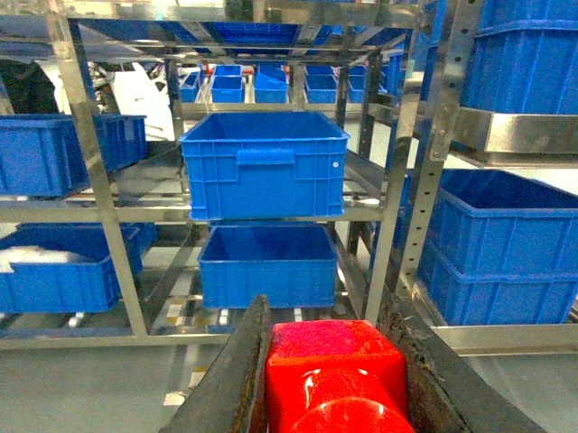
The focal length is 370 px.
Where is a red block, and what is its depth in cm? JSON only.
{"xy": [336, 373], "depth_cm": 7.7}
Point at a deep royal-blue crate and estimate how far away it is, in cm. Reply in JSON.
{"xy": [468, 299], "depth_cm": 92.0}
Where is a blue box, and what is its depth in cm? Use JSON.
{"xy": [39, 288], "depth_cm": 106.5}
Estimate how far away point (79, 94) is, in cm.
69.8
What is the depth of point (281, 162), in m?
0.666
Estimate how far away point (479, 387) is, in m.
0.068
